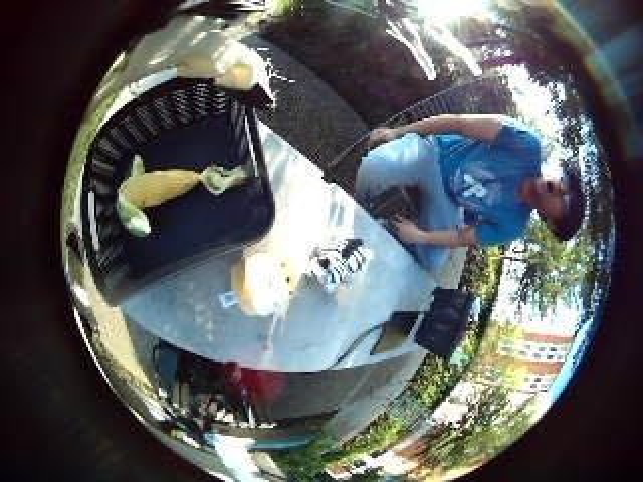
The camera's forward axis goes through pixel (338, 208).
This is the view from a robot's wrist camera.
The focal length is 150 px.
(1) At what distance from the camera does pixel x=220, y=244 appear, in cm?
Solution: I'd say 21.1 cm.
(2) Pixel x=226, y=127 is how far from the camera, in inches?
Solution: Roughly 9.8 in from the viewpoint.
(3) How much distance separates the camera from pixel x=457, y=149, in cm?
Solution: Somewhere near 51.3 cm.
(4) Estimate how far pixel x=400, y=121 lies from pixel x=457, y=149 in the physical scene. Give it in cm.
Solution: My estimate is 44.1 cm.
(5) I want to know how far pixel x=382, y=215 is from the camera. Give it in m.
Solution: It's roughly 1.146 m from the lens.
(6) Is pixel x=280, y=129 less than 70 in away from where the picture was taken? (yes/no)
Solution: Yes.
